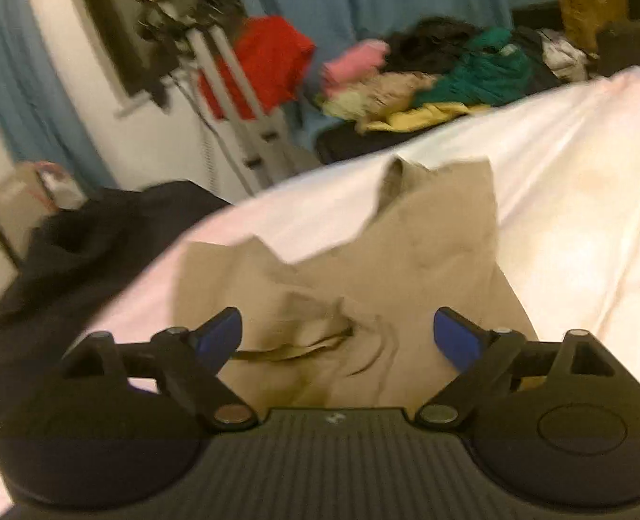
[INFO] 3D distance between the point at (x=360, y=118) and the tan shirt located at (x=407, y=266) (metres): 0.857
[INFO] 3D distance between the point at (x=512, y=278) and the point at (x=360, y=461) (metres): 0.197
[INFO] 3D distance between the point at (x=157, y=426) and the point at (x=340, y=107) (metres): 1.102
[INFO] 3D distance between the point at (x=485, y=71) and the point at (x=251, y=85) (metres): 0.676
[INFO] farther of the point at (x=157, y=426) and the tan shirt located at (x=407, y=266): tan shirt located at (x=407, y=266)
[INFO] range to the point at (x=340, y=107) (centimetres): 102.7
